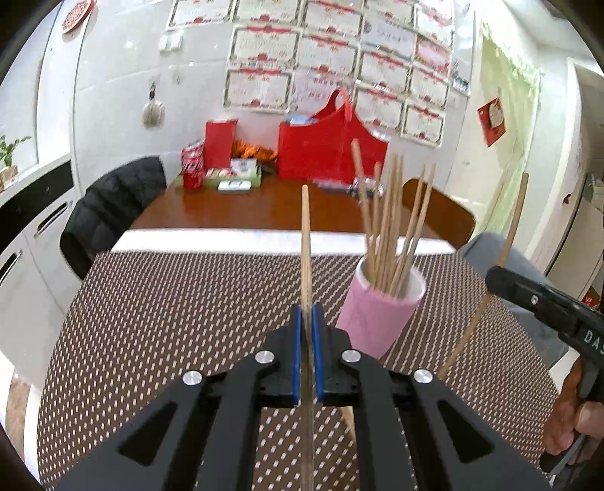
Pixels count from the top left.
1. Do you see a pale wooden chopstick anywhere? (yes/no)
yes
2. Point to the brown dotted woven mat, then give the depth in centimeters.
170,321, 26.0 cm
